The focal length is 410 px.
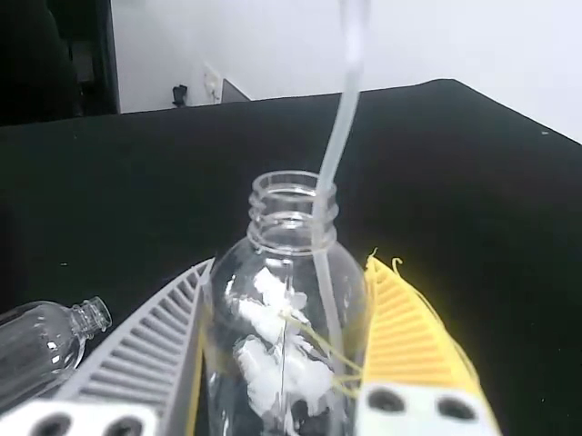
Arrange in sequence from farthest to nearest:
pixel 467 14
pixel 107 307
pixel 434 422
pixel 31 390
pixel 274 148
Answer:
pixel 467 14
pixel 274 148
pixel 107 307
pixel 31 390
pixel 434 422

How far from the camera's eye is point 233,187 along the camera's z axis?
16.57 inches

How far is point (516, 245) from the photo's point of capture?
40.7 centimetres

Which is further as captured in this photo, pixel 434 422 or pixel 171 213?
pixel 171 213

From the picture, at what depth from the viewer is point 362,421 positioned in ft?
0.239

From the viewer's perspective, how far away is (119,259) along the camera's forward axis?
31.3 cm

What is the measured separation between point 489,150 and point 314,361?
58.4cm

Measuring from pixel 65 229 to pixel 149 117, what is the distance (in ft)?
0.766

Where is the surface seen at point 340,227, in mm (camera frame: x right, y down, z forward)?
(58, 15, 394)

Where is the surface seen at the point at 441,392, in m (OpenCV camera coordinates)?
(0.030, 0.034, 0.078)

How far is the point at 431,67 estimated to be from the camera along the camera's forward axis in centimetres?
79.3

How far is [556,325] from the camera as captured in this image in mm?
324

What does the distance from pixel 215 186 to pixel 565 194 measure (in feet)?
1.400

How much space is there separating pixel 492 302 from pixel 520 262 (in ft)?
0.249

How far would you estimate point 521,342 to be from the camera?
305 mm

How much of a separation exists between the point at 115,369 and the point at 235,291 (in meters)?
0.032

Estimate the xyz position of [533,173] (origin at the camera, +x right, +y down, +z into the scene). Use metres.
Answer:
(0.335, -0.052, 0.549)

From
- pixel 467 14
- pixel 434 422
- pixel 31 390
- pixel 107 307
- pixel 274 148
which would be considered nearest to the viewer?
pixel 434 422

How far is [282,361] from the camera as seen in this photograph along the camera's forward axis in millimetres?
97

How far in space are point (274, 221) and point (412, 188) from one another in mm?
406

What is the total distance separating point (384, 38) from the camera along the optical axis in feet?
2.837

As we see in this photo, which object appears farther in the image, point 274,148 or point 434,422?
point 274,148

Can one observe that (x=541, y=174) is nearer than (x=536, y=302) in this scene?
No
